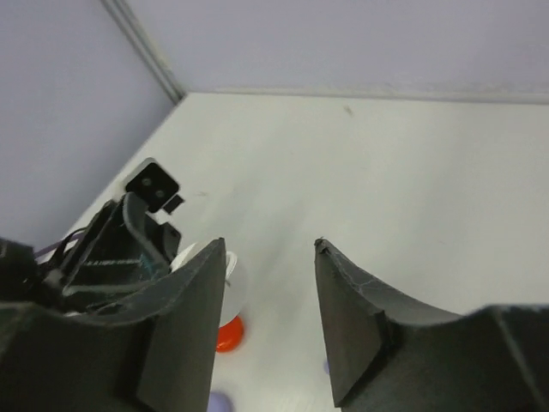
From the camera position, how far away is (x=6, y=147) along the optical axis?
60.8 centimetres

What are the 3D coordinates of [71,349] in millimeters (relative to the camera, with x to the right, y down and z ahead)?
(-25, 18, 41)

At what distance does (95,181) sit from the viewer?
29.64 inches

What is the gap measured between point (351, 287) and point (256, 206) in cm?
43.2

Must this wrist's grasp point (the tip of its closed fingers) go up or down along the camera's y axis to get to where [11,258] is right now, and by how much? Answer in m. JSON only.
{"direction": "down", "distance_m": 0.023}

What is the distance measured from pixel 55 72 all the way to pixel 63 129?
10.8 centimetres

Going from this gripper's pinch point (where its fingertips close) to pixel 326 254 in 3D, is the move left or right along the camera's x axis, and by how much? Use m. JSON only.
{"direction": "right", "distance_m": 0.021}

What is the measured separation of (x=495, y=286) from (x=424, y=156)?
19.5cm

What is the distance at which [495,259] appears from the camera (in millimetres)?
348

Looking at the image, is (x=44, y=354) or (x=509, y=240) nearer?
(x=44, y=354)

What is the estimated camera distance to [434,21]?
446mm

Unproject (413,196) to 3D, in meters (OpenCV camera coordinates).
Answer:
(0.179, -0.013, 0.427)

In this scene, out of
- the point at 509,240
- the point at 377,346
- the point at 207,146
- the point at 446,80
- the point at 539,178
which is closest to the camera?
the point at 377,346

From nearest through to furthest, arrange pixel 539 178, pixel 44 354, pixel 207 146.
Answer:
pixel 44 354 → pixel 539 178 → pixel 207 146

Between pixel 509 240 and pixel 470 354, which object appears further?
pixel 509 240

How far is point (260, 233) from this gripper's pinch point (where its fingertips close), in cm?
33.6

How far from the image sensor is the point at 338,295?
0.100 m

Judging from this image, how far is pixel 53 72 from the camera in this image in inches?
25.14

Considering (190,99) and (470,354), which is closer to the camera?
(470,354)

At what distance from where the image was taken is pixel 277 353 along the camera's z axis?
14.70 inches

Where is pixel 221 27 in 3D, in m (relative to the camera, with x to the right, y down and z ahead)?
(-0.102, -0.346, 0.643)

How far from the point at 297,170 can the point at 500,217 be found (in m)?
0.279

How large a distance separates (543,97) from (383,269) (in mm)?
327

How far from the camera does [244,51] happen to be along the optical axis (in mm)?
667

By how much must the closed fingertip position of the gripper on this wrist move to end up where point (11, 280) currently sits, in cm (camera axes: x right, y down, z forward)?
(-20.3, 4.0, 10.9)

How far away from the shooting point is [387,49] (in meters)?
0.514

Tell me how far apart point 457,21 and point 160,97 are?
0.661 metres
